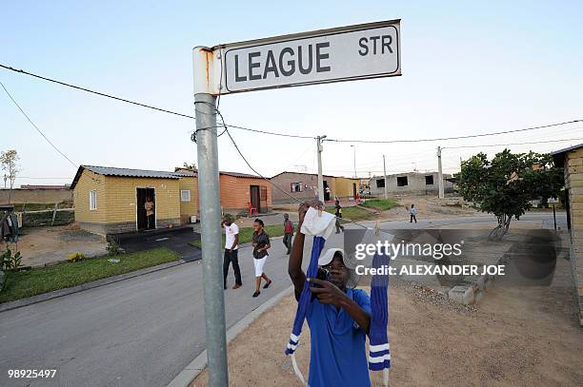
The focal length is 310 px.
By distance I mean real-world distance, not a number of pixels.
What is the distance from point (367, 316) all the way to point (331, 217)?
2.17ft

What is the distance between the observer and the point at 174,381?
390 cm

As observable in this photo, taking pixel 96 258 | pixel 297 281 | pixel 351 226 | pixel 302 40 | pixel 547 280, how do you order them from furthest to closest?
pixel 351 226 > pixel 96 258 > pixel 547 280 > pixel 297 281 > pixel 302 40

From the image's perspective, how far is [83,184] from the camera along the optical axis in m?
19.2

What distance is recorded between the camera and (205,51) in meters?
2.00

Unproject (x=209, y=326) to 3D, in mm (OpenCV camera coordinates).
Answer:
(-500, 810, 1874)

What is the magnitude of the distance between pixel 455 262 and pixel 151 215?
52.3 ft

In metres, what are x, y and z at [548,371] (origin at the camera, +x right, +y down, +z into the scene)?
(3.44, 2.39, 4.14)

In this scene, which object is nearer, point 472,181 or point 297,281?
point 297,281

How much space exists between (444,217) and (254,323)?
28.7m

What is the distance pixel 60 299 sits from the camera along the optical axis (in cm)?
812

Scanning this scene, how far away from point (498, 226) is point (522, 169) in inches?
122

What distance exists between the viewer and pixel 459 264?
34.3ft

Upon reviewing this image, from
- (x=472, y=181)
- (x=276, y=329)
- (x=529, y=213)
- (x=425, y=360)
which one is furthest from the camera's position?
(x=529, y=213)

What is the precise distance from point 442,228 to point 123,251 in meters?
19.1

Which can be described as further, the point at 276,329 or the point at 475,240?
the point at 475,240

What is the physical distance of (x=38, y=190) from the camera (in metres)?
32.8

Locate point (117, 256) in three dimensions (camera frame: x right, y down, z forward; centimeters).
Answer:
(-726, 263, 1289)

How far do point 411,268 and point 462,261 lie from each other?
2546 mm

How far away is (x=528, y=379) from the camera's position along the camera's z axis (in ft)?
12.9

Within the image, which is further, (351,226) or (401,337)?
(351,226)

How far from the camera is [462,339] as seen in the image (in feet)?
16.3

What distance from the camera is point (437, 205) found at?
3600 centimetres
